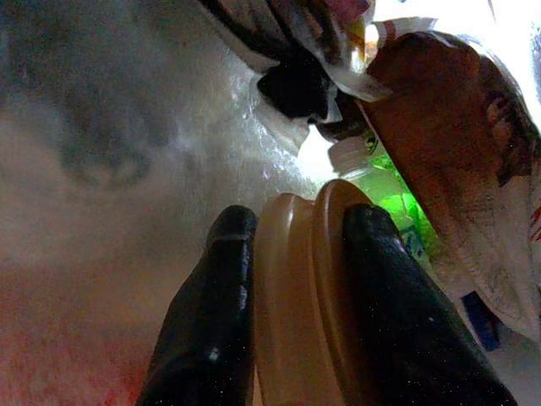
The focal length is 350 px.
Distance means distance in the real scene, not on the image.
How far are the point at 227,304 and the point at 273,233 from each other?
2.2 centimetres

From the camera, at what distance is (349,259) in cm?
7.3

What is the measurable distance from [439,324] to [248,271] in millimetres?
35

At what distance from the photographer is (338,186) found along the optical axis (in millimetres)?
91

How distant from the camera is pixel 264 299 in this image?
0.069 metres

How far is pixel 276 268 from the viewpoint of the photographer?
0.072 m

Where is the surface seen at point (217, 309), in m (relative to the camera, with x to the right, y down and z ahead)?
(-0.010, 0.019, 0.061)

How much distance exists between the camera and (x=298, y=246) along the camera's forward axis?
0.075m

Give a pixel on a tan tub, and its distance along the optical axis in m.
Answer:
(301, 295), 0.069 m

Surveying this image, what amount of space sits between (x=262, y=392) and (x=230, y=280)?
22 mm

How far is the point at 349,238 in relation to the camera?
76 mm

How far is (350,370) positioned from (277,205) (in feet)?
0.133

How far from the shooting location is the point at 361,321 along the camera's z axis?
6.4 cm

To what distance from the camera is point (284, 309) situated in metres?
0.068

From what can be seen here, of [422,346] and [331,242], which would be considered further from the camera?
[331,242]

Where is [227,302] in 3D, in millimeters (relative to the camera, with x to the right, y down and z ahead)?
(-8, 18, 62)
